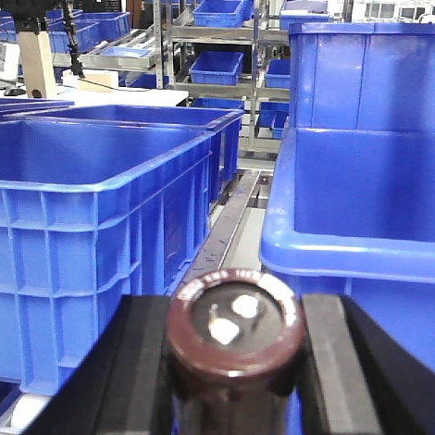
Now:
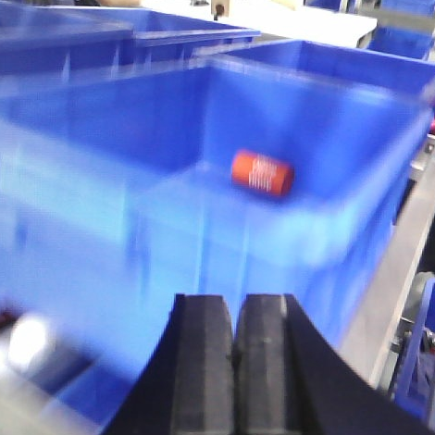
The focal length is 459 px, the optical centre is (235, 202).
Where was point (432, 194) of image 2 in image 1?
[239, 205]
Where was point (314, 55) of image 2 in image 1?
[127, 114]
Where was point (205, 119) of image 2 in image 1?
[26, 172]
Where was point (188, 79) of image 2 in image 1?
[0, 131]
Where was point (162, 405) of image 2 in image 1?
on the gripper
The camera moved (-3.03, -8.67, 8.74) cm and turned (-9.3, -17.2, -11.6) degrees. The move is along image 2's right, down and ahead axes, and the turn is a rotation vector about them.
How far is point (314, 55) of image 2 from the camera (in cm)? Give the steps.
Match in image 1: (127, 114)
Lens distortion: small
With the camera's turn undone = (127, 114) rotated by (9.3, 17.2, 11.6) degrees = (293, 29)
Disparity in y = 29 - 55 = -26 px
Pixels from centre = 29 - 202 = -173 px
Depth = (focal length * move down - pixels from centre * move ahead) / disparity = (459 * (-8.67) - (-173) * 8.74) / (-26) = (-3979.53 - (-1512.02)) / (-26) = -2467.51 / (-26) = 94.9 cm
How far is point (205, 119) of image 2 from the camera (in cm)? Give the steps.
Match in image 1: (26, 172)
Lens distortion: small
With the camera's turn undone = (26, 172) rotated by (9.3, 17.2, 11.6) degrees = (189, 75)
Disparity in y = 75 - 119 = -44 px
Pixels from centre = 75 - 202 = -127 px
Depth = (focal length * move down - pixels from centre * move ahead) / disparity = (459 * (-8.67) - (-127) * 8.74) / (-44) = (-3979.53 - (-1109.98)) / (-44) = -2869.55 / (-44) = 65.2 cm
